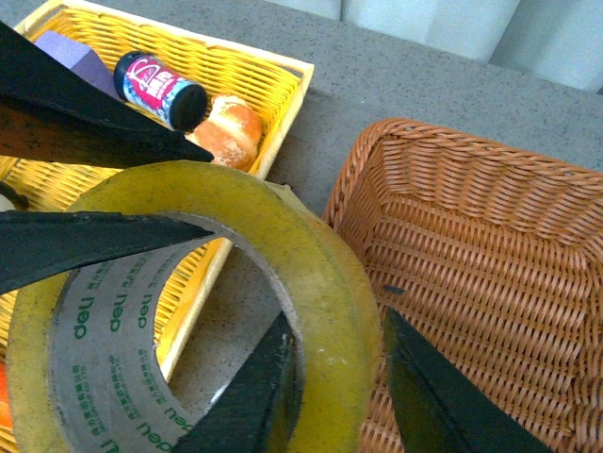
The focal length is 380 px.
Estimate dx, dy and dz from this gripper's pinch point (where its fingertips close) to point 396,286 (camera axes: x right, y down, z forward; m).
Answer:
(0.065, 0.020, 0.190)

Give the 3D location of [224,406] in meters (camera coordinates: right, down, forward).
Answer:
(-0.013, 0.030, 0.064)

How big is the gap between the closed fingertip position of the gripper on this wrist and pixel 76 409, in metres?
0.074

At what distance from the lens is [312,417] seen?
84mm

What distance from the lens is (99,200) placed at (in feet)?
0.321

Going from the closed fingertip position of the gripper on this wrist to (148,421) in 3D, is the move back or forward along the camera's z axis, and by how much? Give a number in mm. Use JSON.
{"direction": "forward", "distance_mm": 20}

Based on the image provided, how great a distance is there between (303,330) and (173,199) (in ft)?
0.151

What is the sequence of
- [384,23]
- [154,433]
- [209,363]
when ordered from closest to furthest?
[154,433]
[209,363]
[384,23]

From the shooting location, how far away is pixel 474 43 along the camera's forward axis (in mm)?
377

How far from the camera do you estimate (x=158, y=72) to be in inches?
12.82

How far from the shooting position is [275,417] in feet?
0.210

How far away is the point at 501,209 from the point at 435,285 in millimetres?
81

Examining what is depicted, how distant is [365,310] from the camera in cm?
9.3

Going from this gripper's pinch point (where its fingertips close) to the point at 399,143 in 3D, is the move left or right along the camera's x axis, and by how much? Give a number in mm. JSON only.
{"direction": "right", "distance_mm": 66}

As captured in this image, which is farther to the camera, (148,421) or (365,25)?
(365,25)

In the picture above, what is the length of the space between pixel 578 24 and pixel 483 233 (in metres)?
0.214

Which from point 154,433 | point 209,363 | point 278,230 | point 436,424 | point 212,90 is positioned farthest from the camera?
point 212,90

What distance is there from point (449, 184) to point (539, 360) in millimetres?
143

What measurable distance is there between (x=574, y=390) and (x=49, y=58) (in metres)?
0.334

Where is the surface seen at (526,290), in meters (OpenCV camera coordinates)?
(0.170, 0.045, 0.282)

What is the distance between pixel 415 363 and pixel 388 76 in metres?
0.364

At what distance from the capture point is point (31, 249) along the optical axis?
6.7cm

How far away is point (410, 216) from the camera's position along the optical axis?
12.18 inches

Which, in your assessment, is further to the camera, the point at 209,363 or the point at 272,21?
the point at 272,21

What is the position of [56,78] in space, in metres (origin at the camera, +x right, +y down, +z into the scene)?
(-0.051, -0.031, 0.076)

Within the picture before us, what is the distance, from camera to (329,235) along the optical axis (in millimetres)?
101

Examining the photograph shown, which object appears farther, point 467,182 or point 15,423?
point 467,182
